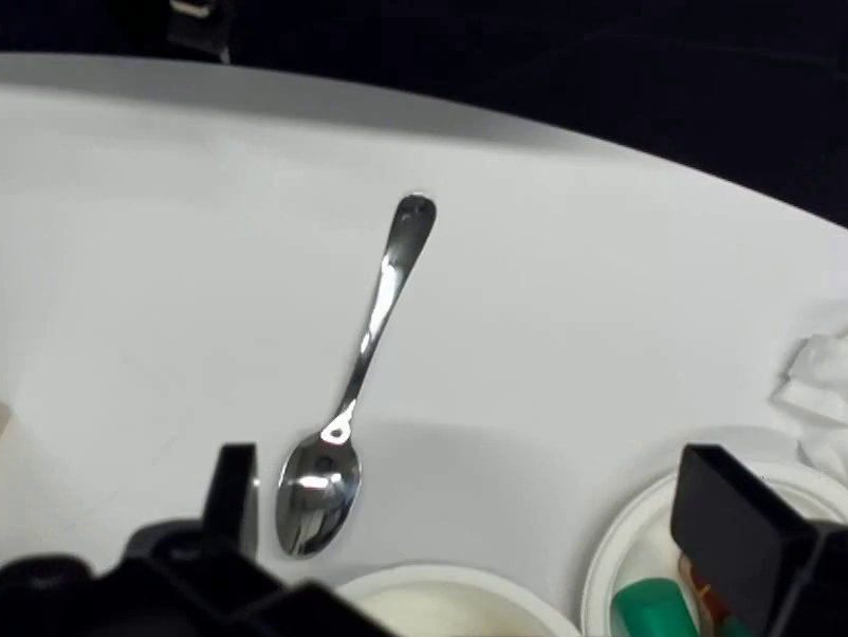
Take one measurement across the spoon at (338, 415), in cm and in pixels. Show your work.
Real size ≈ 17.6 cm
Opposite edges: (298, 558), (399, 202)
Size in the image = √((399 - 298)² + (558 - 202)²) = 370 px
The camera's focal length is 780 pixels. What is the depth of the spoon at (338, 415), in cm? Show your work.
Distance from the camera = focal length · real size / size in the image = 780 · 17.6 / 370 = 37.1 cm
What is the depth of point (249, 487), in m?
0.137
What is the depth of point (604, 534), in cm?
38.0
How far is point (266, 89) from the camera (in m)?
0.358
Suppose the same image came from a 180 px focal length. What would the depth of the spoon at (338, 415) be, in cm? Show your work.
Distance from the camera = focal length · real size / size in the image = 180 · 17.6 / 370 = 8.6 cm
